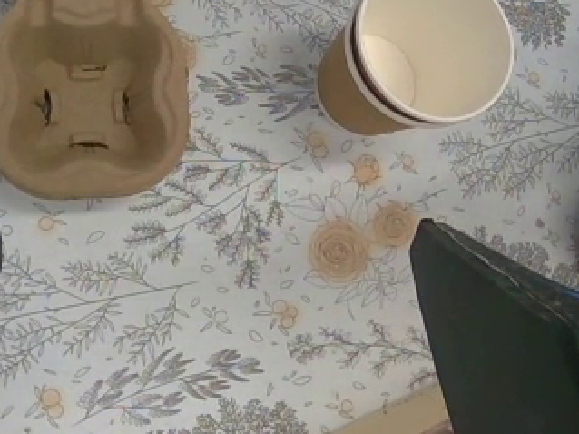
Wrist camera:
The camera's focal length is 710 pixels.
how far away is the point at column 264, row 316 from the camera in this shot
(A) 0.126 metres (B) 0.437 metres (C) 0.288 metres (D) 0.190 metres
(B) 0.437 metres
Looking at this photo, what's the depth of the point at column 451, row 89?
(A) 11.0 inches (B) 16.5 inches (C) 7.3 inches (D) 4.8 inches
(B) 16.5 inches
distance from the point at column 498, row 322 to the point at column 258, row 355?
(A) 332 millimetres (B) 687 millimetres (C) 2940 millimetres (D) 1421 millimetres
(A) 332 millimetres
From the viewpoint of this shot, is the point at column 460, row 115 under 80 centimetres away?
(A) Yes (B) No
(A) Yes
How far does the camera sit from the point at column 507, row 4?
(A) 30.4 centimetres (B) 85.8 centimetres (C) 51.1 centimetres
(C) 51.1 centimetres
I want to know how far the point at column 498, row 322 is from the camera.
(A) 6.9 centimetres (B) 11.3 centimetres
(B) 11.3 centimetres
